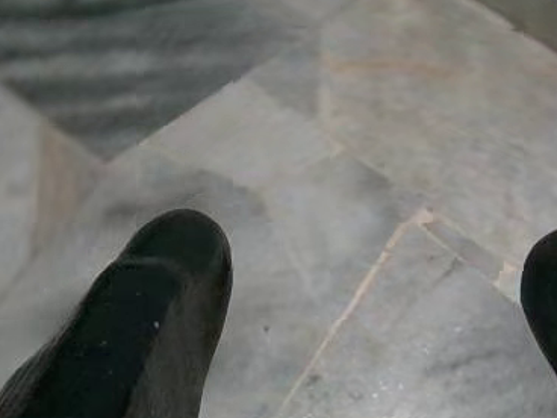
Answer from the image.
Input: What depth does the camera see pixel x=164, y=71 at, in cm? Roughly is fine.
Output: 82 cm
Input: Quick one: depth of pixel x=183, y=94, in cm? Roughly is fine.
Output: 81 cm
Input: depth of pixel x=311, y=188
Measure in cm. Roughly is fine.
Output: 75 cm
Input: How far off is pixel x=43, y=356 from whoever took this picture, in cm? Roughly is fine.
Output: 7 cm
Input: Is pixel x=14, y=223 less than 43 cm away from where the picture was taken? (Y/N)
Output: N
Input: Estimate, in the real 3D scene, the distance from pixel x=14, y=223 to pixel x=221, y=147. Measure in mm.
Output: 256 mm
